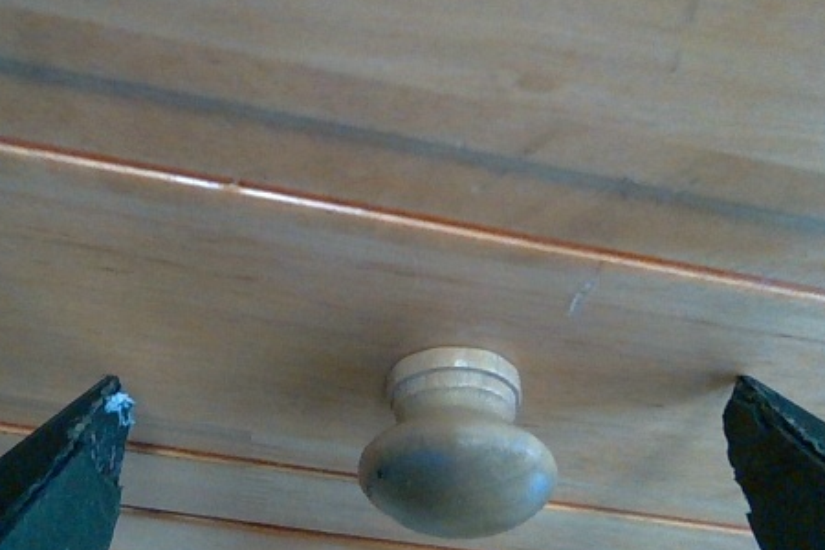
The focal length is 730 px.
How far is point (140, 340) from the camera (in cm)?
10.1
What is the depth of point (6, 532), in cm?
6.8
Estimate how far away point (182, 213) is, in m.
0.081
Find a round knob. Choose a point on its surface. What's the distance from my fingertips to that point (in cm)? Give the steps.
Where the fingertips would meet: at (412, 394), depth ≈ 10.0 cm
Round knob: at (459, 448), depth ≈ 8.6 cm
Ahead = object depth − fingertip depth = 8.6 − 10.0 = -1.4 cm
Right of the fingertips ≈ 0.4 cm
Down from the fingertips ≈ 0.3 cm
Distance = √(ahead² + right² + down²) = √((-1.4)² + 0.4² + 0.3²) = 1.5 cm
